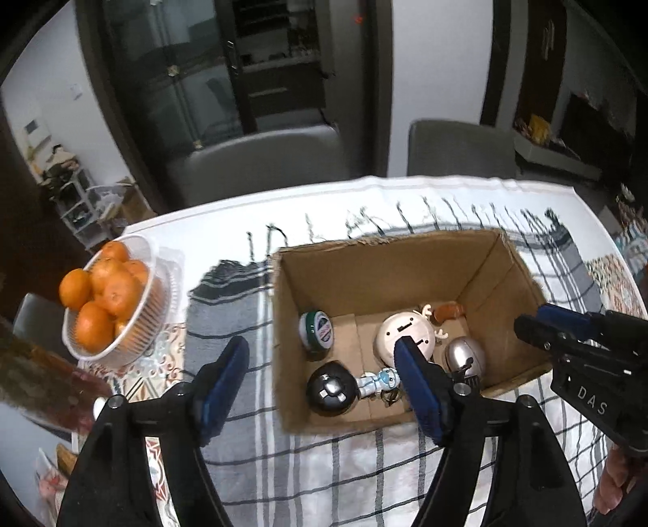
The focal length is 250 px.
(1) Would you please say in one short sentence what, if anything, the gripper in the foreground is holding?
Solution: The gripper's jaws are open and do not appear to be holding anything.
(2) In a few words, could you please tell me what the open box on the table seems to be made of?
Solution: Brown cardboard
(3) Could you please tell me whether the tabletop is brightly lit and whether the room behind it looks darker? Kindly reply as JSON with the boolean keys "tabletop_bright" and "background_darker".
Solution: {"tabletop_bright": true, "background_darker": true}
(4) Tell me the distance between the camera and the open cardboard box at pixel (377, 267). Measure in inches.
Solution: 10 inches
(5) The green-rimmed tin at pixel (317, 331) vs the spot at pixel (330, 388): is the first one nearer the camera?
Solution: no
